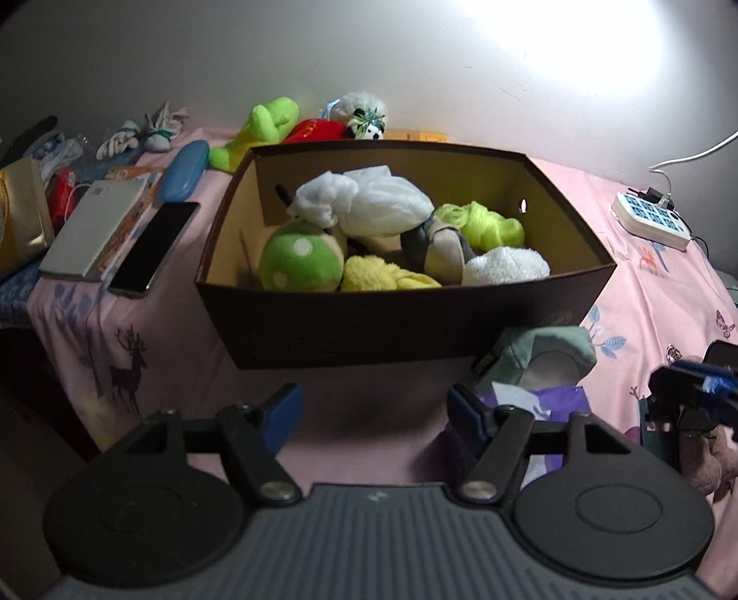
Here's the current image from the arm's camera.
The brown cardboard box located at (406,319) is how far from the camera?
A) 62.1 centimetres
B) 37.9 centimetres
C) 14.1 centimetres
D) 23.1 centimetres
Answer: D)
I'm trying to tell which is farther from the camera, the point at (489,357) or the yellow cloth located at (383,277).
A) the yellow cloth located at (383,277)
B) the point at (489,357)
Answer: A)
Give me the range from the camera to the book located at (92,226).
A) 40.6 centimetres
B) 20.4 centimetres
Answer: A)
Is the point at (493,252) at less than 10 centimetres from the camera?
A) No
B) Yes
Answer: A)
The point at (336,465) is how far from the camera?
A) 34.6 centimetres
B) 50.4 centimetres
C) 73.3 centimetres
D) 23.8 centimetres
Answer: D)
So how far away from us is the green spotted plush located at (300,263) in this picture?
A) 38.3 centimetres
B) 77.8 centimetres
C) 26.9 centimetres
D) 54.6 centimetres
Answer: C)
